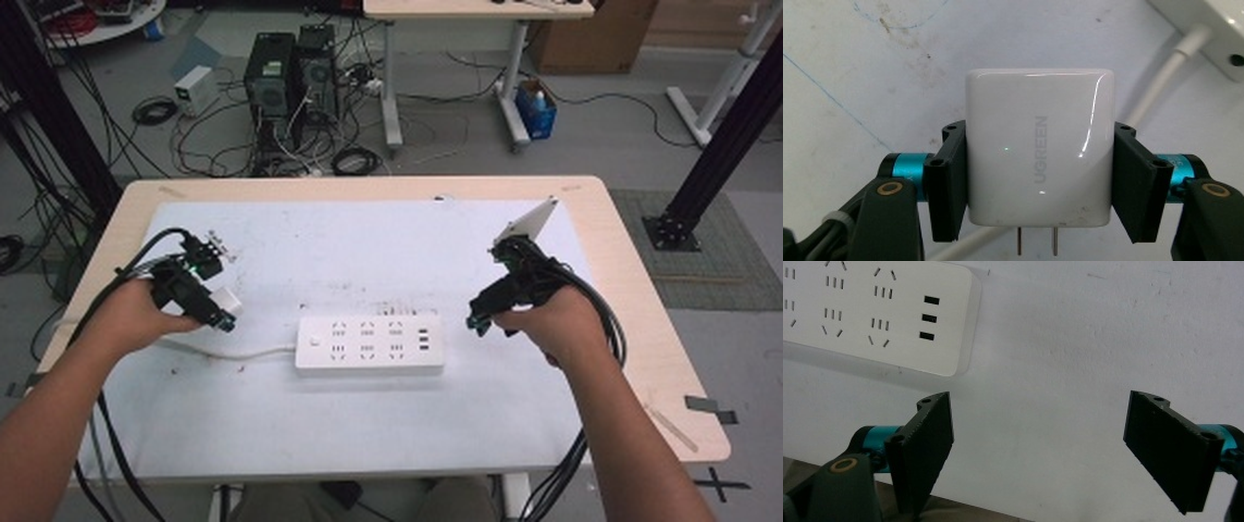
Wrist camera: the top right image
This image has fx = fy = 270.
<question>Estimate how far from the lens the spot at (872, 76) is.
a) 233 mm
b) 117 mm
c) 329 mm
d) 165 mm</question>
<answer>d</answer>
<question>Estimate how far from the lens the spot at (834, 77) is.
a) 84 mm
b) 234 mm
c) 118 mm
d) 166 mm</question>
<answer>d</answer>
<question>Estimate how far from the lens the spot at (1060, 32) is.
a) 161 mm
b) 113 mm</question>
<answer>a</answer>
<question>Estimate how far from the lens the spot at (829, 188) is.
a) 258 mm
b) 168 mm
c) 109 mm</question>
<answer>b</answer>
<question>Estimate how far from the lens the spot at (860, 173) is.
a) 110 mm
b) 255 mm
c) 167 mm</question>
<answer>c</answer>
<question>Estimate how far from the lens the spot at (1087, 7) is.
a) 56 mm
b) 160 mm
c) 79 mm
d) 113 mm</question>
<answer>b</answer>
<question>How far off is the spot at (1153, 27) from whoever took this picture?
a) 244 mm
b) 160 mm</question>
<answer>b</answer>
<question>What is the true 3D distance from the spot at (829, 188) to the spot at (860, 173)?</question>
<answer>23 mm.</answer>
